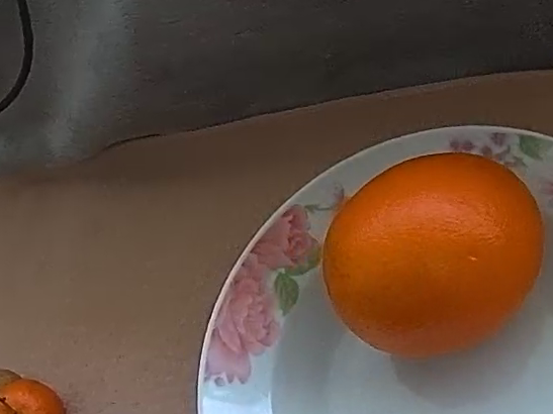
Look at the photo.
- Check whether the orange near [433, 252] measures more than 39 millimetres from side to side. Answer in JSON.
- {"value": true}
